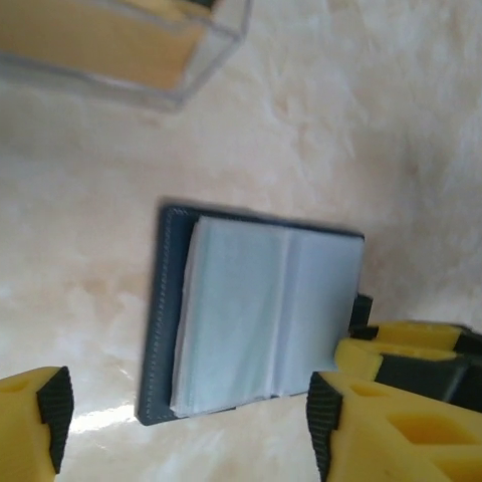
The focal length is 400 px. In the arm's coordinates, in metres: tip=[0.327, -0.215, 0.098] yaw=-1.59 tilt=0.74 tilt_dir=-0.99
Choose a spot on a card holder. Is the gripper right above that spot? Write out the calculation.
Card holder: at (177, 218)
Spot straight below the gripper: (67, 316)
Error right in the image ≈ 0.049 m
Error up in the image ≈ 0.040 m
Image right, in the arm's axes = (cos(yaw), sin(yaw)) = (cos(-1.59), sin(-1.59)) = (-0.019, -1.000)
Image up, in the arm's axes = (-sin(yaw), cos(yaw)) = (1.000, -0.019)
Move = error right * image right + error up * image up = 0.049 * (-0.019, -1.000) + 0.040 * (1.000, -0.019) = (0.039, -0.050) m
Target = tip + move = (0.327, -0.215) + (0.039, -0.050) = (0.366, -0.265) m
Distance to move = sqrt(0.039^2 + (-0.050)^2) = 0.063 m
Lined up (within 0.02 m)? 0.063 >= 0.02, so no
